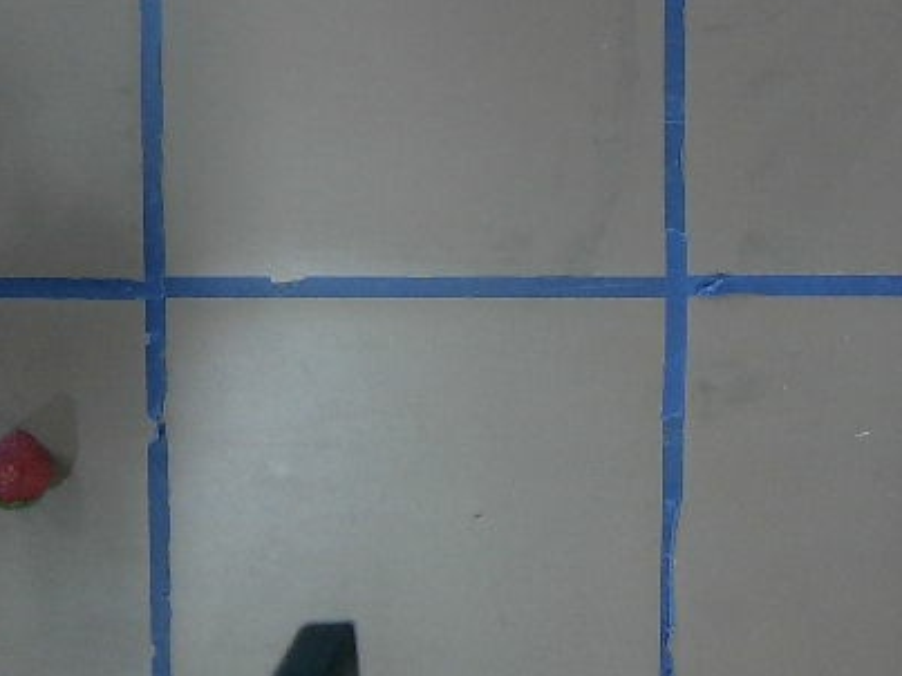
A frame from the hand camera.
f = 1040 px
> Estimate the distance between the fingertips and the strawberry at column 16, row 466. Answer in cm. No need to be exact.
41 cm
